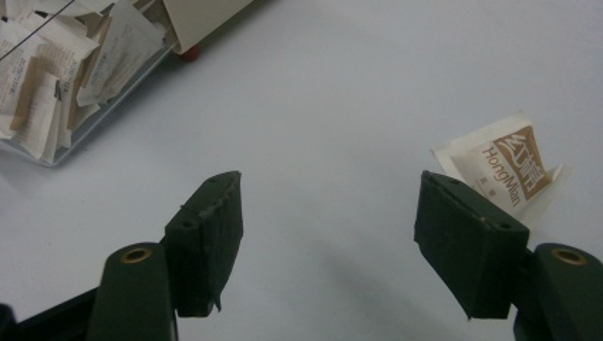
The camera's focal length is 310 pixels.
**Question:** From where this photo was taken, how far away is the spot at pixel (303, 232)? Roughly is fine.
**Answer:** 0.16 metres

**Question:** From where this photo was taken, how far away is the drawer seen at (107, 107)? Roughly is fine.
**Answer:** 0.19 metres

**Question:** From where this photo was taken, how far away is the sachet seen at (507, 166)? Roughly is fine.
**Answer:** 0.15 metres

**Question:** From where this photo was taken, how far away is the spot at pixel (573, 209)? Roughly is fine.
**Answer:** 0.16 metres

**Question:** From where this photo was taken, how far away is the spot at pixel (495, 54)? Roughly is fine.
**Answer:** 0.23 metres

**Question:** From where this photo was taken, how far away is the spot at pixel (534, 165)? Roughly is fine.
**Answer:** 0.14 metres

